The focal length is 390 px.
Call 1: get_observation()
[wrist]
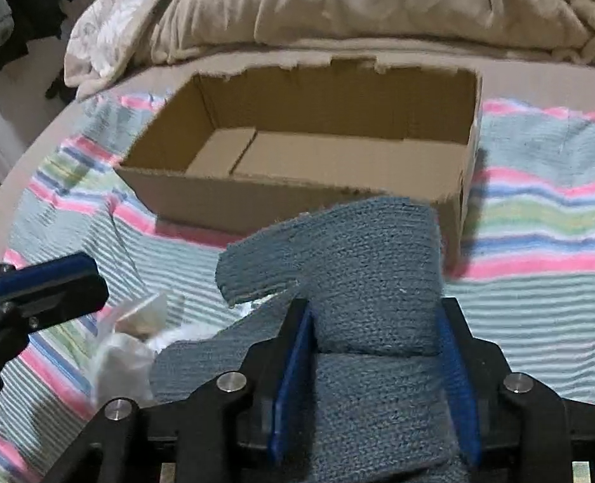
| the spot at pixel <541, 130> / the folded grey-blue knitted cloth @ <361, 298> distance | 10 inches |
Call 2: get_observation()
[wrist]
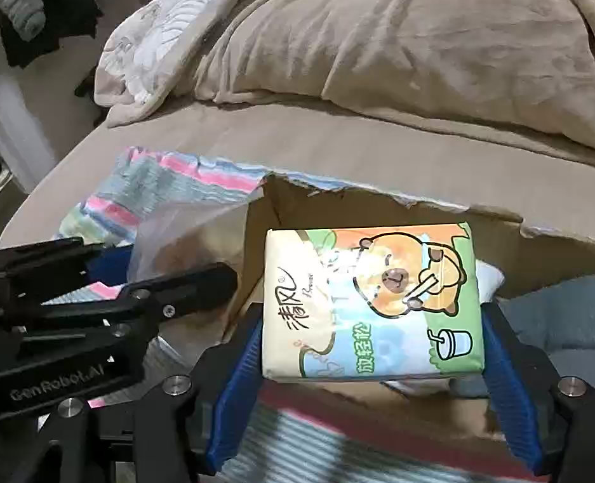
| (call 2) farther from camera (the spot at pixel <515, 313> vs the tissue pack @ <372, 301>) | the spot at pixel <515, 313> |
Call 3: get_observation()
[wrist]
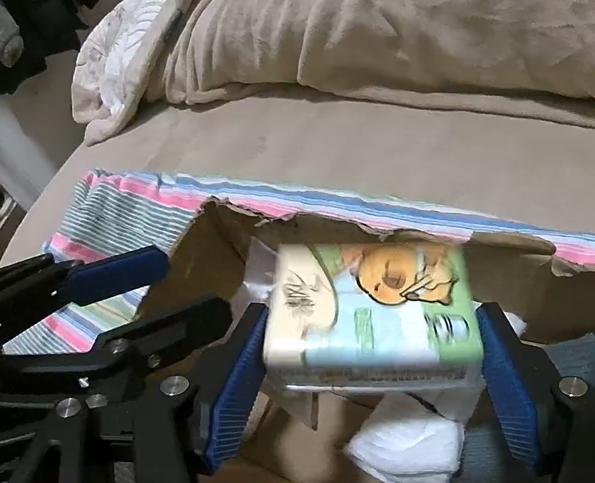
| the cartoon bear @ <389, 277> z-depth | 4 inches |
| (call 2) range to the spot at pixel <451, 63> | 14 inches |
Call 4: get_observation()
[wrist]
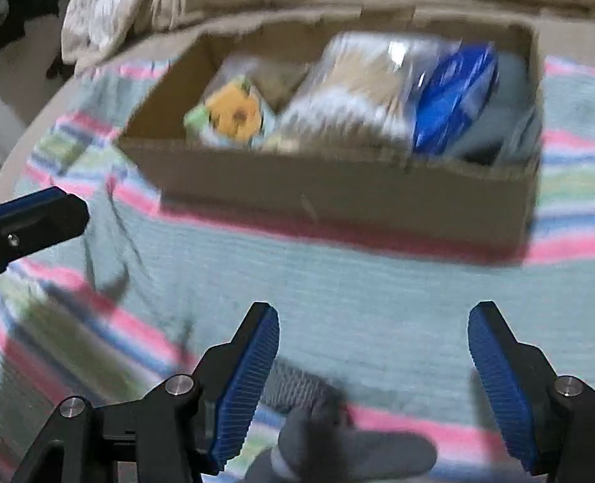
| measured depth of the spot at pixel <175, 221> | 11 inches |
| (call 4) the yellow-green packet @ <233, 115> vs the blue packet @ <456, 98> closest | the blue packet |
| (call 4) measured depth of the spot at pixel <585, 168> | 7 inches |
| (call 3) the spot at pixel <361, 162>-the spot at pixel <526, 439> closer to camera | the spot at pixel <526, 439> |
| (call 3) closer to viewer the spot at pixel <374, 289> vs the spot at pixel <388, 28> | the spot at pixel <374, 289> |
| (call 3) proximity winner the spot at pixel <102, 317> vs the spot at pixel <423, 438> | the spot at pixel <423, 438> |
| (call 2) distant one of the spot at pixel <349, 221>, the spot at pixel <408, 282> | the spot at pixel <349, 221> |
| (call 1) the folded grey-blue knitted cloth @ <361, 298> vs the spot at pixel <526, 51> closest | the folded grey-blue knitted cloth @ <361, 298> |
